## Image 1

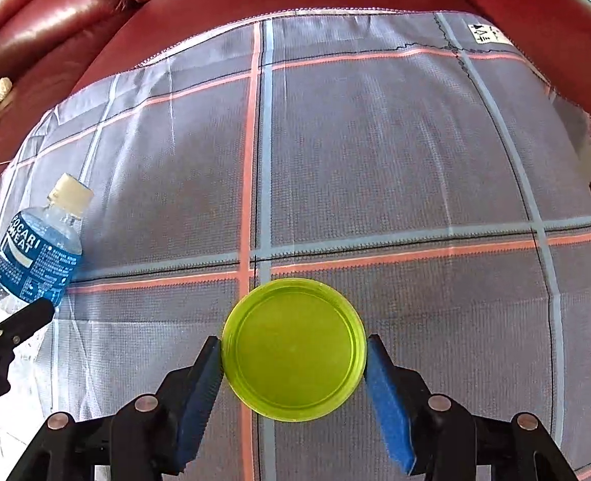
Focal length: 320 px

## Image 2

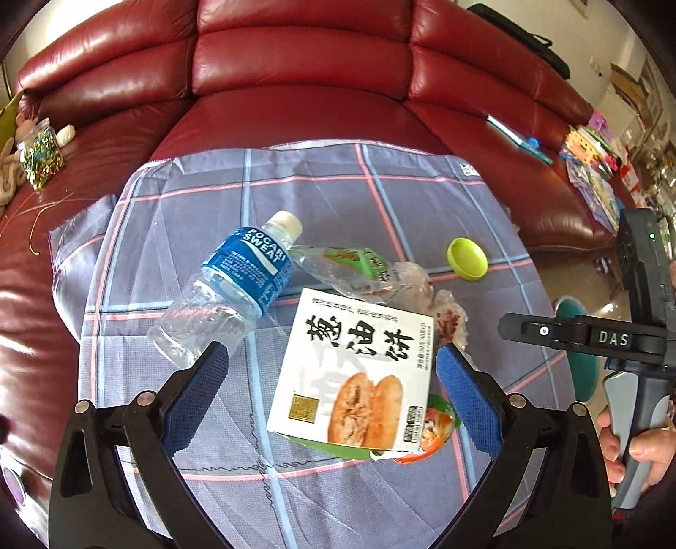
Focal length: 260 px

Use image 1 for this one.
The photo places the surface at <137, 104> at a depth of 25 centimetres.
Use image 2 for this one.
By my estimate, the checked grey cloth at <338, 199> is 31 centimetres from the camera.
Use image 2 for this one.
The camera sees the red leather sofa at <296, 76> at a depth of 61 centimetres.
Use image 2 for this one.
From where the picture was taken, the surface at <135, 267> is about 22 centimetres away.
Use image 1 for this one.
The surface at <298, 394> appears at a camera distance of 11 centimetres.
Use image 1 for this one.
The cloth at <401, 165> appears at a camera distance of 17 centimetres.
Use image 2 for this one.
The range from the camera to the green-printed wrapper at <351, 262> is 18 centimetres.
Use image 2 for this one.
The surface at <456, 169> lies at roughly 39 centimetres from the camera.
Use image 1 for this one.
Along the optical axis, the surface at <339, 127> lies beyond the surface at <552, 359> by 7 centimetres.
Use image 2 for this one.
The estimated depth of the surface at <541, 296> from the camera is 28 centimetres.
